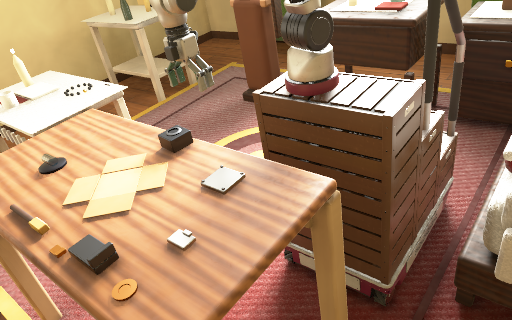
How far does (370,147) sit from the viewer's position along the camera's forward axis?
1175 mm

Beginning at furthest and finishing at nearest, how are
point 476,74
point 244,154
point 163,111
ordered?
point 163,111 > point 476,74 > point 244,154

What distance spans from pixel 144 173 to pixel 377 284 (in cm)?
93.9

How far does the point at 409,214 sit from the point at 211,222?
845 millimetres

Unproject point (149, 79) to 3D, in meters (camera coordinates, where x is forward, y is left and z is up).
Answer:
(4.389, 1.186, 0.897)

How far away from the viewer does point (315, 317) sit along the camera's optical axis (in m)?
1.566

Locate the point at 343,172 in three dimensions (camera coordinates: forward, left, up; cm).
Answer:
(129.8, -28.8, -4.1)

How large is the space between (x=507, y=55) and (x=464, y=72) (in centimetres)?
24.1

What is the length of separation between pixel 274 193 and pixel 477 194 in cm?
145.4

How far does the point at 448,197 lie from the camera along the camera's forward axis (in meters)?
2.014

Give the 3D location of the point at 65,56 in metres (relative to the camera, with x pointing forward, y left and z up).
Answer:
(3.953, 1.911, 1.038)

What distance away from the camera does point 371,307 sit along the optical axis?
61.52 inches

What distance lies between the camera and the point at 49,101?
2.482m

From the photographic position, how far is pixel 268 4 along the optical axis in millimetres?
2910

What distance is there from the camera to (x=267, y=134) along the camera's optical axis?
4.707 ft

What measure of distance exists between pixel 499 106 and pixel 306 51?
1.746 metres

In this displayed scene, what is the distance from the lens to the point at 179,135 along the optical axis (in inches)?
49.17

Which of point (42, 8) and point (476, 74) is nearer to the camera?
point (476, 74)

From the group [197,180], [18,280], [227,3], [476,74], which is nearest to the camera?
[197,180]

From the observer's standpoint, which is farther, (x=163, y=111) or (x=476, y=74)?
(x=163, y=111)

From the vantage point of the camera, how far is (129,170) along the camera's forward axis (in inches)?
47.40

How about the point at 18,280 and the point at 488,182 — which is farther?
the point at 488,182

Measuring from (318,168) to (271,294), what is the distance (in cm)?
65.8
